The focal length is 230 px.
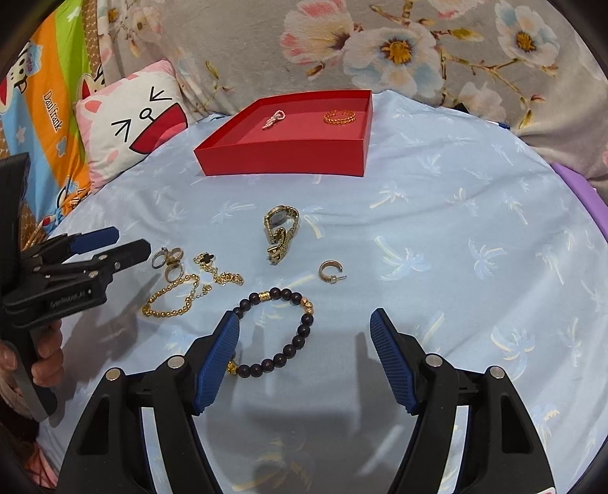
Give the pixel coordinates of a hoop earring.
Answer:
(330, 271)

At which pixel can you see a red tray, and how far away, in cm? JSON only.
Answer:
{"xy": [281, 160], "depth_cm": 27.4}

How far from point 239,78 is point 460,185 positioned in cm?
58.7

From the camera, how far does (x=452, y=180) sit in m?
0.245

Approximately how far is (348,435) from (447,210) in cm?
21.6

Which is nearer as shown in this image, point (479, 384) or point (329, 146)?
point (479, 384)

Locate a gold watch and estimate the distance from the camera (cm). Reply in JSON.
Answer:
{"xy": [281, 232], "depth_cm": 19.8}

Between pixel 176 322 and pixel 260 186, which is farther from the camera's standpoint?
pixel 260 186

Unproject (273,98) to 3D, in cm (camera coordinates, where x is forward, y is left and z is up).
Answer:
(41.6, 6.7, 33.2)

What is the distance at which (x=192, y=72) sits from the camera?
478 mm

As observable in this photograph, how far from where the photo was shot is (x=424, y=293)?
15.1 centimetres

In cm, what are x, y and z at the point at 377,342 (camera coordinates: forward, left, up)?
(10.4, -3.5, -4.2)

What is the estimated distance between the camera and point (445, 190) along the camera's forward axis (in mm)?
231

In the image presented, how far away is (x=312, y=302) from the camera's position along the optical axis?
16.0 cm

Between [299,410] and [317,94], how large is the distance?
1.619 feet

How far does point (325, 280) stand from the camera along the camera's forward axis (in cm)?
17.1

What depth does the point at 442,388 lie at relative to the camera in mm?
57

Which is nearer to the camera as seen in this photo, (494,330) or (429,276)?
(494,330)

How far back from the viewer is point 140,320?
0.162m

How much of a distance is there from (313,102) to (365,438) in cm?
51.4

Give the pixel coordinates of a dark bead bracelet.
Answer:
[281,331]
